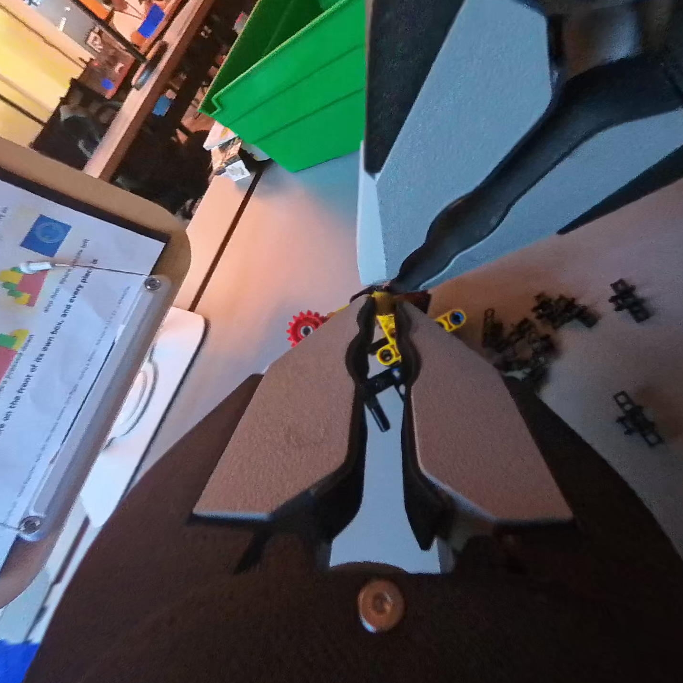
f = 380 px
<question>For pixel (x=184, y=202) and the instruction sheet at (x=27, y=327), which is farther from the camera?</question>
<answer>Pixel (x=184, y=202) is further away.</answer>
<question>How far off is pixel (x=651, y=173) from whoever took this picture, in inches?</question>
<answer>It's 3.3in away.</answer>
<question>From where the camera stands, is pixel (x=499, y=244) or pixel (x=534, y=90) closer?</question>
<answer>Pixel (x=534, y=90), it seems.</answer>
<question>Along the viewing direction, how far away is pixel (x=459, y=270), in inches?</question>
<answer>Looks like 4.8in.</answer>
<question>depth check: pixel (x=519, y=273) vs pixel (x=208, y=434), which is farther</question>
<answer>Pixel (x=519, y=273) sits farther back.</answer>
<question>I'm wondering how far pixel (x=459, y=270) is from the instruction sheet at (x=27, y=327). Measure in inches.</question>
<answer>Looks like 13.7in.</answer>
